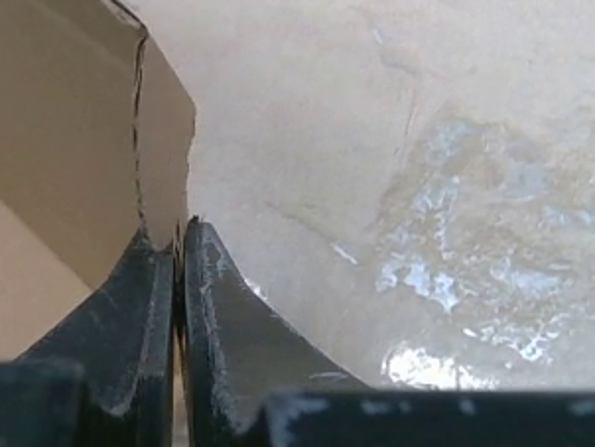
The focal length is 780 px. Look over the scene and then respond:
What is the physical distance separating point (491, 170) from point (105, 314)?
0.781 ft

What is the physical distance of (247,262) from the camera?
1.035 feet

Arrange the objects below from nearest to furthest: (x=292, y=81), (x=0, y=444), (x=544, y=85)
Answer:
(x=0, y=444) < (x=544, y=85) < (x=292, y=81)

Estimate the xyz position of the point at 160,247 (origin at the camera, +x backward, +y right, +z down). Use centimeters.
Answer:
(-12.5, -2.2, 0.4)

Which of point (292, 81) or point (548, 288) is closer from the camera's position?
point (548, 288)

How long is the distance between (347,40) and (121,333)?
0.273 meters

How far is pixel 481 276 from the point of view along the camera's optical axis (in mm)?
297

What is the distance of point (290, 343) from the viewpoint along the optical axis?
90 mm

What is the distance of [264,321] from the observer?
96mm

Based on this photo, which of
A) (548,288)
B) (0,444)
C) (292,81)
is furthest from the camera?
(292,81)

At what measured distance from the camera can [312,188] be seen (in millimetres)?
321

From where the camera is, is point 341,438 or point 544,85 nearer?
point 341,438

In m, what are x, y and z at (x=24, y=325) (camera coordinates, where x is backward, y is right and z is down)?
(-0.266, -0.096, 0.036)

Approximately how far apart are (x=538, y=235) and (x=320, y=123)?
96 mm

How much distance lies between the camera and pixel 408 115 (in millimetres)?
324

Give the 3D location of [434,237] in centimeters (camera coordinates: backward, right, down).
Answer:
(-30.5, 5.1, 0.5)

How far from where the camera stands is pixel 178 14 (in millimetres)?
364

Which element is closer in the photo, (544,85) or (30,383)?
(30,383)

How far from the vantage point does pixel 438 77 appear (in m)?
0.328

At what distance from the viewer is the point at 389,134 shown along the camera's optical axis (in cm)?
32.3

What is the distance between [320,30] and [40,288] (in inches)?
6.60

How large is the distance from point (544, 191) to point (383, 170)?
6.0 cm

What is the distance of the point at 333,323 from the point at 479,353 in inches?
2.05
